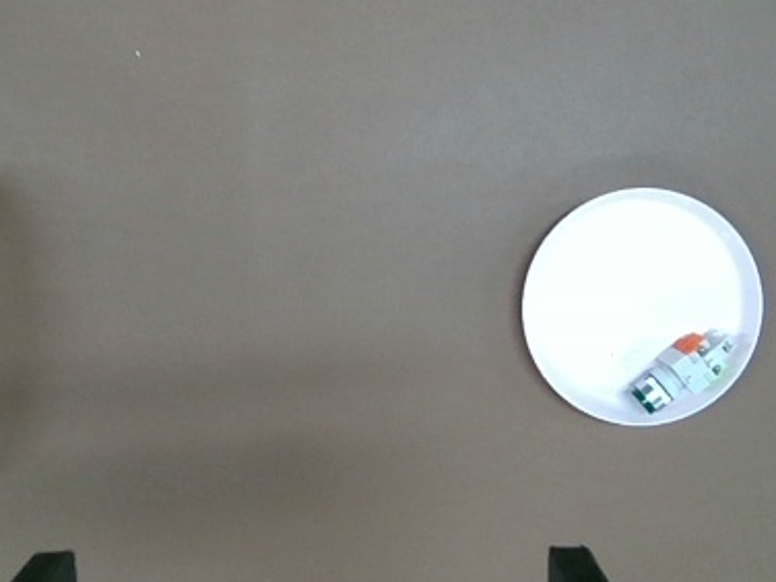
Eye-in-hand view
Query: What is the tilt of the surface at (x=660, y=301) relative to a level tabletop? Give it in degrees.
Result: 3
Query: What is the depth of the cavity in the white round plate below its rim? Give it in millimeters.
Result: 14
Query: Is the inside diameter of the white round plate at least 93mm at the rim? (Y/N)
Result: Y
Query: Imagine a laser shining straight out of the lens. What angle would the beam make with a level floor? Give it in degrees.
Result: 85
